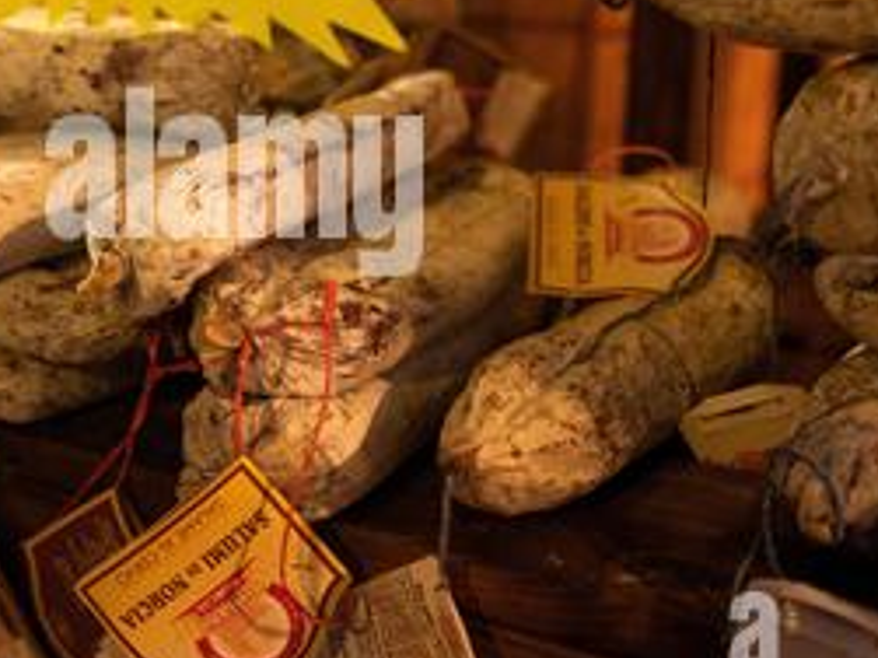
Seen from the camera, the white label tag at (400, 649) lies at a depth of 25 in.
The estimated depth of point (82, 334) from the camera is 27 in.
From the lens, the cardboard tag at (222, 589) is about 25 in away.
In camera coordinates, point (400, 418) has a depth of 26 in.
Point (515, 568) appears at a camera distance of 24 in.
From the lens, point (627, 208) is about 27 in away.
